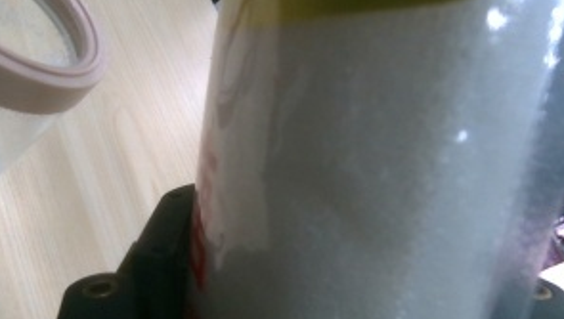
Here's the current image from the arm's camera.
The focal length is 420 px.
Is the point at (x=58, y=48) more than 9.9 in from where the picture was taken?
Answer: no
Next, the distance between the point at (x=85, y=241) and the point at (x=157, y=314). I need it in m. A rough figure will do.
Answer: 0.17
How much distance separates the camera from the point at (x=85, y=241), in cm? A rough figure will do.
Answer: 22
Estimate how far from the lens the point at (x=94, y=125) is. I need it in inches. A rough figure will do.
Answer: 11
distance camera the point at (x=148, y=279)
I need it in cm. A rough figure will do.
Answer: 7
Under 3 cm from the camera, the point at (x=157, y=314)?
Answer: no
